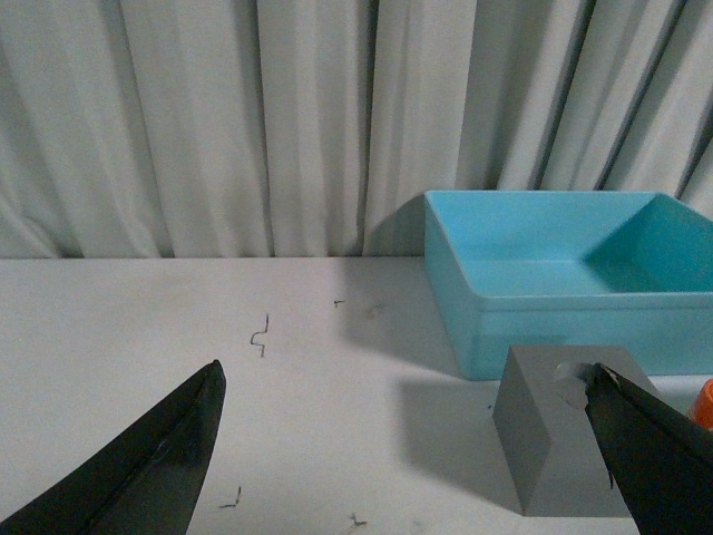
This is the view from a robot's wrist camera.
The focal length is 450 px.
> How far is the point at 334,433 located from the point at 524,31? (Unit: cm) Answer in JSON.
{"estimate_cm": 46.1}
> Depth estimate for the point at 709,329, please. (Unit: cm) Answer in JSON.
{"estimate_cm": 39.4}
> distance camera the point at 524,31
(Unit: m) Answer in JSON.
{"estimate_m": 0.483}
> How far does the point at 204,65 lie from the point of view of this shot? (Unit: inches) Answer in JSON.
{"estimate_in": 18.5}
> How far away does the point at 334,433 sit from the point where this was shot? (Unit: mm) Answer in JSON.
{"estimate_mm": 371}
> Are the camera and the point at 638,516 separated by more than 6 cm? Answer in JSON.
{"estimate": true}
